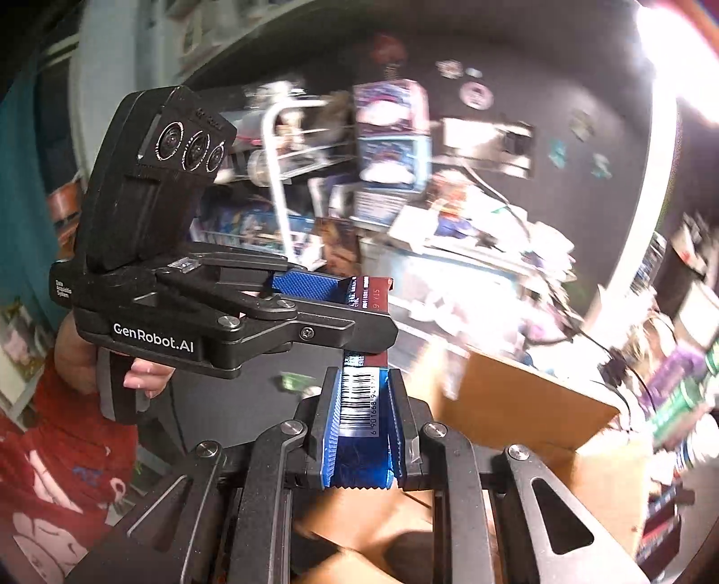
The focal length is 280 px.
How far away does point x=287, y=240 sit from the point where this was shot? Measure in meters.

0.422

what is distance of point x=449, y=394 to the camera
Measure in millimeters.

214

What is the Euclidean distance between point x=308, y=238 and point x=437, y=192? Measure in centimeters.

24.2

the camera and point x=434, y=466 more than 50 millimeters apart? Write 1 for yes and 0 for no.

1

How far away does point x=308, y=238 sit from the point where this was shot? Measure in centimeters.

49.3

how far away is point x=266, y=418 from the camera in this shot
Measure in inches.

13.5

